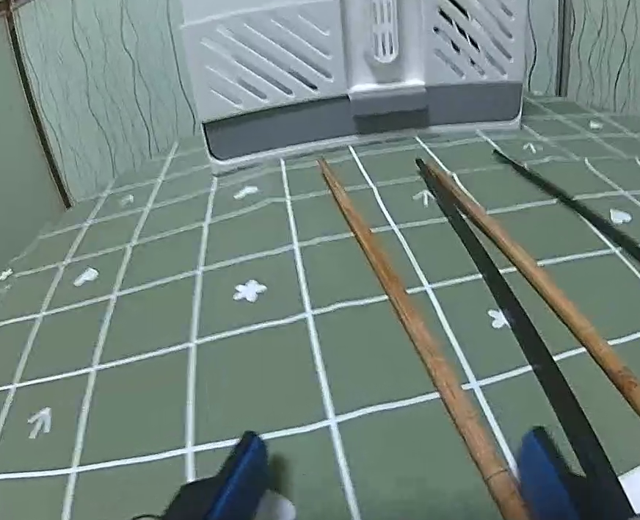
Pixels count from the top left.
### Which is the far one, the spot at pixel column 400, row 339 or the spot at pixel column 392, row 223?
the spot at pixel column 392, row 223

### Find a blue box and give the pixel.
not in the image

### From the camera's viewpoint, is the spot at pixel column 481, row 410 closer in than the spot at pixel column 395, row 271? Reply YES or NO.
YES

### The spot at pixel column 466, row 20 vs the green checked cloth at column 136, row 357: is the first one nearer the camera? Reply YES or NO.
NO

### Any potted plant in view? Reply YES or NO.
NO

